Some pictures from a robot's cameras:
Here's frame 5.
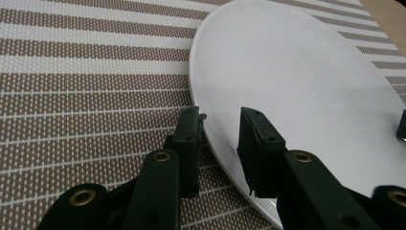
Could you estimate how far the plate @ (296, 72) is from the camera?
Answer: Around 18.2 centimeters.
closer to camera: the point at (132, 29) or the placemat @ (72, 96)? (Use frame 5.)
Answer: It looks like the placemat @ (72, 96) is nearer.
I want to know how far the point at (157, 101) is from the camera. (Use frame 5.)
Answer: 12.6 centimeters, roughly.
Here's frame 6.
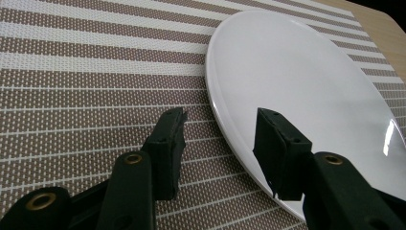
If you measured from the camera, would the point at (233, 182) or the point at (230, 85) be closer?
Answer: The point at (233, 182), it seems.
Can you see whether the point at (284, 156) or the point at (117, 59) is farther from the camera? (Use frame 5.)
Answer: That's the point at (117, 59).
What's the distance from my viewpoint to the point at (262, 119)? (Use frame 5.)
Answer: It's about 8.7 centimeters away.
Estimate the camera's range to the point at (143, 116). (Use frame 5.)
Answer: Maybe 11.9 centimeters.
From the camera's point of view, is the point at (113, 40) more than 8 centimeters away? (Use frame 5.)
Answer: yes
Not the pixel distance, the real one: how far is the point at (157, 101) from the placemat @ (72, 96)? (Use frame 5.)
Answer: Around 4.5 centimeters, point to point.
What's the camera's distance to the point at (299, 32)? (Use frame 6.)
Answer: 22.3 centimeters.
